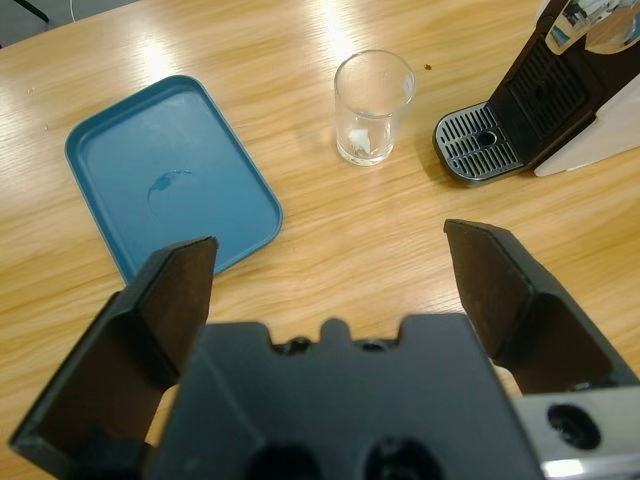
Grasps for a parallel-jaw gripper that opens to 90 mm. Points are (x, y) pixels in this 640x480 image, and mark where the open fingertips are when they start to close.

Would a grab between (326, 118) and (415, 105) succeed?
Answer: Yes

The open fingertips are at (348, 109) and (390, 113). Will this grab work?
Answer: No

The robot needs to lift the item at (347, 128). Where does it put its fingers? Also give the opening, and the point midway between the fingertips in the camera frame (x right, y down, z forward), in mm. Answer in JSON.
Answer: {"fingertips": [[324, 98], [416, 114]], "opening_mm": 90, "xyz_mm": [42, -147, 285]}

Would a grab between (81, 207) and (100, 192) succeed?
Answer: Yes

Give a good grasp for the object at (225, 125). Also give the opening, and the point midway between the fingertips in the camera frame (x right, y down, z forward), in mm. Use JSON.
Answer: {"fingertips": [[205, 123], [232, 106]], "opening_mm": 38, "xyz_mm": [-125, -167, 344]}

